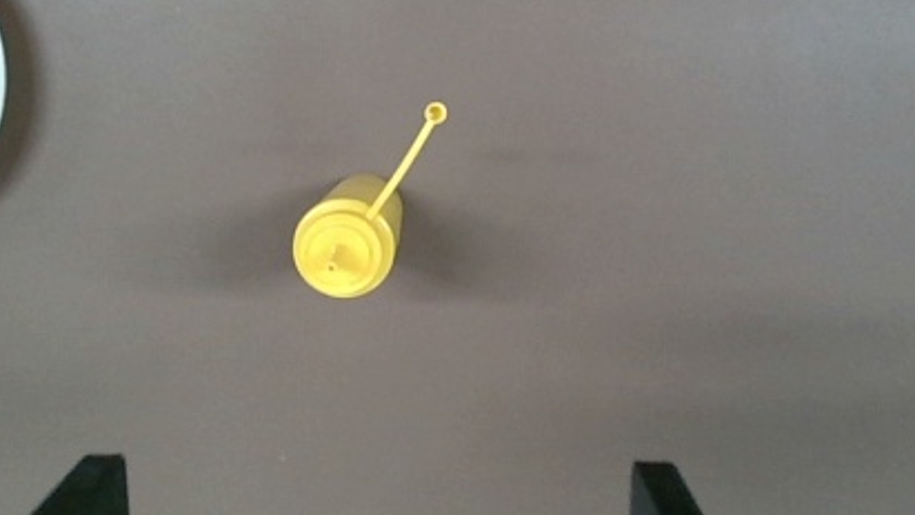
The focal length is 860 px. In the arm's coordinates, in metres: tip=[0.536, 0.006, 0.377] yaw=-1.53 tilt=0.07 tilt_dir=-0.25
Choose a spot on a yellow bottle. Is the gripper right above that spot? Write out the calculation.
Yellow bottle: at (345, 236)
Where the gripper would land: (409, 231)
Offset right in the picture: about -0.027 m
Offset up in the picture: about 0.017 m
Picture right, in the arm's axes = (cos(yaw), sin(yaw)) = (cos(-1.53), sin(-1.53)) = (0.041, -0.999)
Picture up, in the arm's axes = (-sin(yaw), cos(yaw)) = (0.999, 0.041)
Move = offset right * picture right + offset up * picture up = -0.027 * (0.041, -0.999) + 0.017 * (0.999, 0.041) = (0.016, 0.028) m
New position = tip + move = (0.536, 0.006) + (0.016, 0.028) = (0.552, 0.034) m
Length of the move = sqrt(0.016^2 + 0.028^2) = 0.032 m
Lined up (within 0.02 m)? 0.032 >= 0.02, so no
